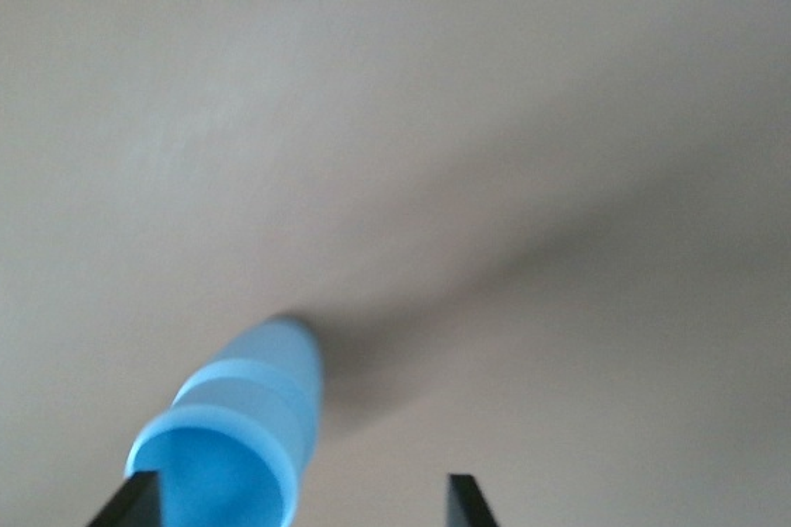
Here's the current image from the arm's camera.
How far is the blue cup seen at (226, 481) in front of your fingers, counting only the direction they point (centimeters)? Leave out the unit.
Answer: 7.4
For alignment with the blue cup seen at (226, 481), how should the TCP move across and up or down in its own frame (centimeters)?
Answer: left: 4.1, down: 3.2
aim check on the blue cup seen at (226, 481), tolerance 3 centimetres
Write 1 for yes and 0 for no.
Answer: 0
